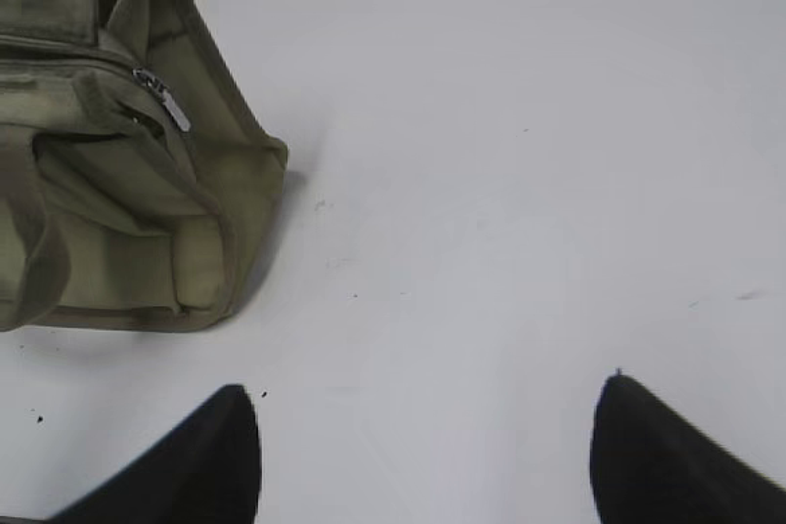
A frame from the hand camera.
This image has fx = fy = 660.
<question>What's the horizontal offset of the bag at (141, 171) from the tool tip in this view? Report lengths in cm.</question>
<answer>13.6 left</answer>
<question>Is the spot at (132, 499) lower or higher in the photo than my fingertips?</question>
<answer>lower</answer>
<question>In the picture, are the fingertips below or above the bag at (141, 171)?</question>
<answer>below</answer>
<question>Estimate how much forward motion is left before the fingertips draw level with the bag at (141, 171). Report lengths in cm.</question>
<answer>22.8</answer>
